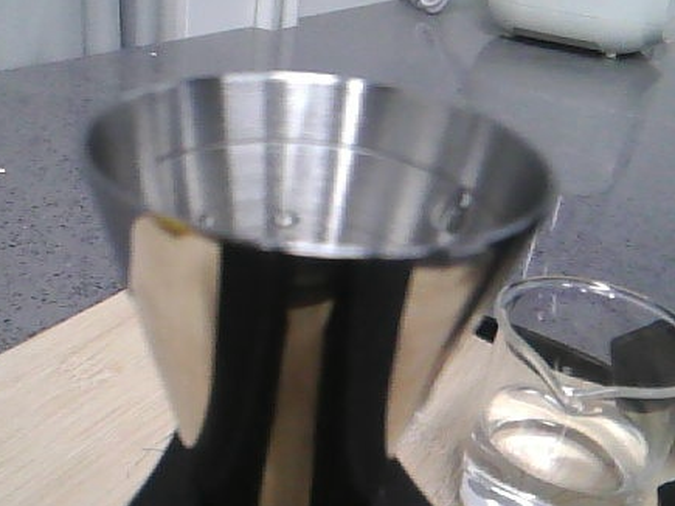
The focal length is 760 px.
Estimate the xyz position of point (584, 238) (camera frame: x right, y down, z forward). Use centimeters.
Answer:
(13.7, -0.8, 44.1)

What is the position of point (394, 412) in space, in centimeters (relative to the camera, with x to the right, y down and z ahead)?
(0.6, 1.5, 7.5)

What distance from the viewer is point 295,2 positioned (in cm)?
86.1

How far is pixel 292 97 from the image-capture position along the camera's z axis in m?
0.11

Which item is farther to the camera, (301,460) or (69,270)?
(69,270)

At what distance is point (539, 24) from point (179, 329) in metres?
0.89

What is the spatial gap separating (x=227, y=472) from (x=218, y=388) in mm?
13

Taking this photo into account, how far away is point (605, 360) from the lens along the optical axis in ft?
0.68

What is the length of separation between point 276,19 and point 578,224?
19.85 inches

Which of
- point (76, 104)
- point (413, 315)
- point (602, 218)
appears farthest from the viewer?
point (76, 104)

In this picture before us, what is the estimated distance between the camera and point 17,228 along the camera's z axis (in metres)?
0.36

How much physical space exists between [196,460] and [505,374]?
0.440 ft

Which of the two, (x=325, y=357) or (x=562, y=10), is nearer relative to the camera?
(x=325, y=357)

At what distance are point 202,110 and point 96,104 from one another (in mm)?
475

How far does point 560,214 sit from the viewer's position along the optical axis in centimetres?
46.8

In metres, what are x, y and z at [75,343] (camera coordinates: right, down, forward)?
(-0.090, 0.031, 0.258)

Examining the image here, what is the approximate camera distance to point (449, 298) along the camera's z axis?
65 millimetres

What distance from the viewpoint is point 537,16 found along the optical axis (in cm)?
88.5

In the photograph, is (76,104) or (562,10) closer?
(76,104)

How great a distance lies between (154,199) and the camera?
9.5cm

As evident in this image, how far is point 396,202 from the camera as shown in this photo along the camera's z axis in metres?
0.11

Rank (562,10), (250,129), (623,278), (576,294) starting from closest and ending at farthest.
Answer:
(250,129) < (576,294) < (623,278) < (562,10)

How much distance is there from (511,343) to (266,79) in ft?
0.37
